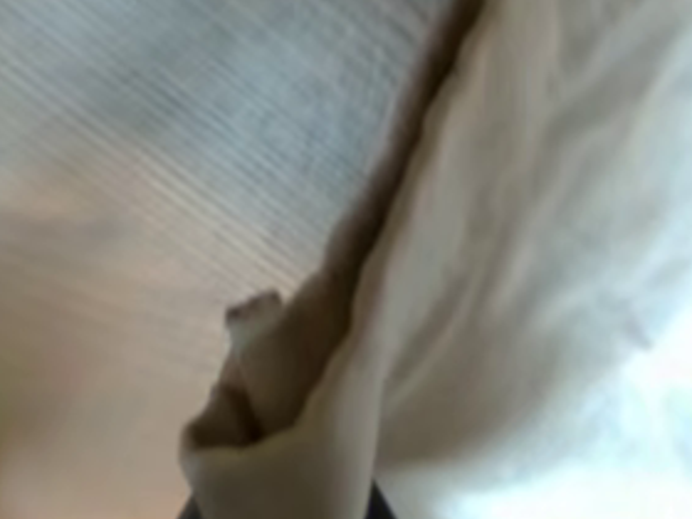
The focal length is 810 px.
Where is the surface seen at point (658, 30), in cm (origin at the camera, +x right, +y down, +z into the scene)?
(4.7, -3.5, 12.2)

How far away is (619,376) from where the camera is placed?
173 mm

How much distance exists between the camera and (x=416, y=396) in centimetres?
18.0

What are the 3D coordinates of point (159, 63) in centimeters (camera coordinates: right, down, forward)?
(-3.4, -3.6, 14.1)

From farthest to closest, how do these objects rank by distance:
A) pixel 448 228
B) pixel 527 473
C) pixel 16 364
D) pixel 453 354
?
pixel 16 364 → pixel 527 473 → pixel 453 354 → pixel 448 228

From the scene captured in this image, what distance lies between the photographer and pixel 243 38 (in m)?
0.136

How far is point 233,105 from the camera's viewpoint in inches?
5.75

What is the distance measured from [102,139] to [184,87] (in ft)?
0.076

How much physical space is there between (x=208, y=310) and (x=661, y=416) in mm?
103

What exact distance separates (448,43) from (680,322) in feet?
0.244

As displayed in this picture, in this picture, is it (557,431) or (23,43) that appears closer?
(23,43)

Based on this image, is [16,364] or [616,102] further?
[16,364]

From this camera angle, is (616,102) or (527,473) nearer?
(616,102)

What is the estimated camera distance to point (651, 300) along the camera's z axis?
15.8 centimetres

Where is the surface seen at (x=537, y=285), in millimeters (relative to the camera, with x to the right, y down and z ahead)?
(36, 5, 157)

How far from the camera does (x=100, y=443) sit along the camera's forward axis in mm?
237

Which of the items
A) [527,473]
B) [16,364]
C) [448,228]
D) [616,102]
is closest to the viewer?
[616,102]

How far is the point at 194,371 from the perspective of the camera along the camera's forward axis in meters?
0.206

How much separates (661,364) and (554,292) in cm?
3.1

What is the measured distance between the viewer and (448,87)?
0.134 m

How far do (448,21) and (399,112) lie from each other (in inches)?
0.79

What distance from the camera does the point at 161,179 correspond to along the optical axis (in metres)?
0.161

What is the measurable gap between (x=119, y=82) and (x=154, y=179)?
0.076 feet
